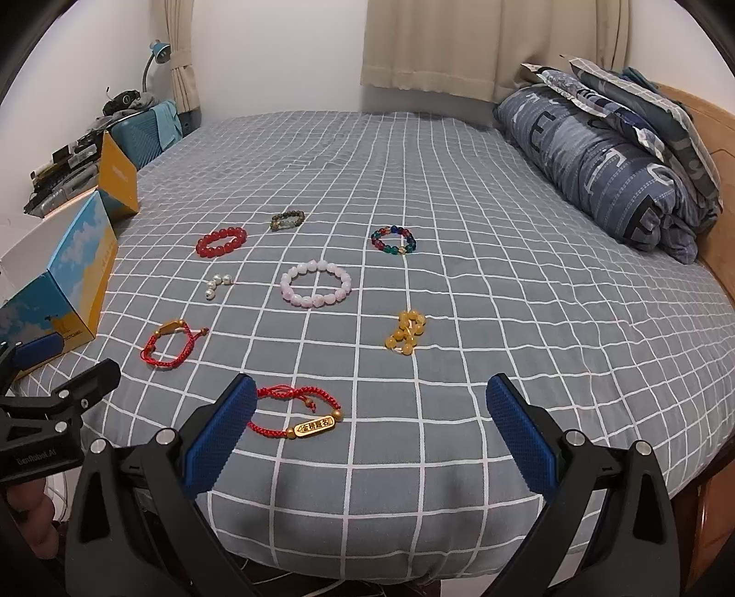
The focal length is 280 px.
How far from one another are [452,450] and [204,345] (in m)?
0.238

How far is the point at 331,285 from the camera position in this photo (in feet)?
0.995

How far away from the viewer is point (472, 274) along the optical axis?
1.081 feet

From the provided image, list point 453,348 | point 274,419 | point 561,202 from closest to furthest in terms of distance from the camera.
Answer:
point 274,419, point 453,348, point 561,202

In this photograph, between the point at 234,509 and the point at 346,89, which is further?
the point at 346,89

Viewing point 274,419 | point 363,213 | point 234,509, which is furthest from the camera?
point 363,213

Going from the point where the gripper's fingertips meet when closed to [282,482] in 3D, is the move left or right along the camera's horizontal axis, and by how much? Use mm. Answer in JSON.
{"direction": "left", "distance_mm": 63}

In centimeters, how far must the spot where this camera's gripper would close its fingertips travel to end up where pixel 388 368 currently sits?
10.4

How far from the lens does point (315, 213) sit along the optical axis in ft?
1.416

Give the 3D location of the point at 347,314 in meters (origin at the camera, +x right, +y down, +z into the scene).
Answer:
(-0.027, 0.015, 0.274)

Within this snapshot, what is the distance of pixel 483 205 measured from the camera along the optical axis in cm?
50.6

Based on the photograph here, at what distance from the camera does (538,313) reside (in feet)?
0.939

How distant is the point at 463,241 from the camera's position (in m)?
0.385

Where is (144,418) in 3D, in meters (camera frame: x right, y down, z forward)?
(-0.200, 0.103, 0.168)

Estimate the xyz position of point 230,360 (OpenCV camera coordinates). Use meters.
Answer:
(-0.129, 0.055, 0.226)

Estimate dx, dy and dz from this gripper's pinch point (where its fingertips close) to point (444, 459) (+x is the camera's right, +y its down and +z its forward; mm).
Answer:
(48, 77, 43)

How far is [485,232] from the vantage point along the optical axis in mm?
415

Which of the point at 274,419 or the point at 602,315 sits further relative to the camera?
the point at 602,315

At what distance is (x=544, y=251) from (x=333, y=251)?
1.047ft

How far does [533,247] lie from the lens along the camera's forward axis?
15.33 inches

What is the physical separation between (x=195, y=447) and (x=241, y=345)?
0.193 meters

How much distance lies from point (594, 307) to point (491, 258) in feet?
0.537

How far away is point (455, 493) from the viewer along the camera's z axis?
6.08 inches

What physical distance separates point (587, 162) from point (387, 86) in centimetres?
77.7

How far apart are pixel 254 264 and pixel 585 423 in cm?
39.5

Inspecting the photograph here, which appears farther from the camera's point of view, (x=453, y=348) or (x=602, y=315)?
(x=602, y=315)

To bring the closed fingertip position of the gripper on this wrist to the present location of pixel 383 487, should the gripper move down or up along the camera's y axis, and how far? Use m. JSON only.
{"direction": "down", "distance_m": 0.088}
